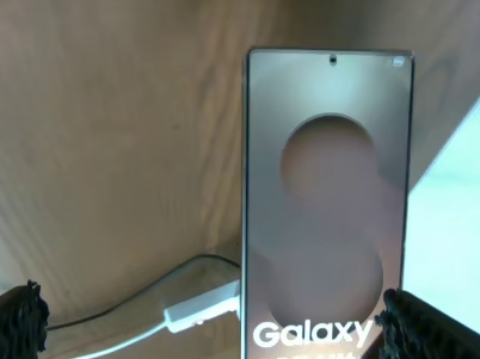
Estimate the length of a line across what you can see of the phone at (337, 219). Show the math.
True size ≈ 7.6 cm
Edge pixels: (243, 217), (404, 221)
Size in the image = √((404 − 243)² + (221 − 217)²) = 161 px
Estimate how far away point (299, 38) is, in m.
0.270
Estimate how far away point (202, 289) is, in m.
0.578
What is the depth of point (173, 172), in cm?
33.1
